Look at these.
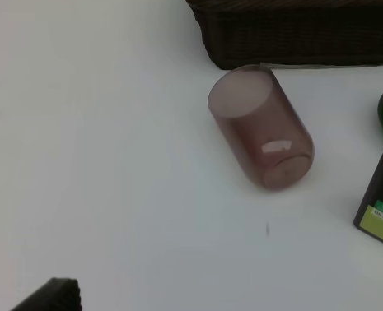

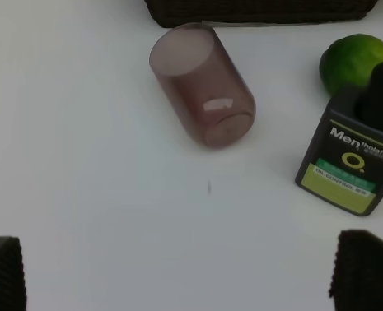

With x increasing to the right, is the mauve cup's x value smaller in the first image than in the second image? No.
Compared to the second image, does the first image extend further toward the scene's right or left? Left.
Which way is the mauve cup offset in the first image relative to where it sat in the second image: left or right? Right.
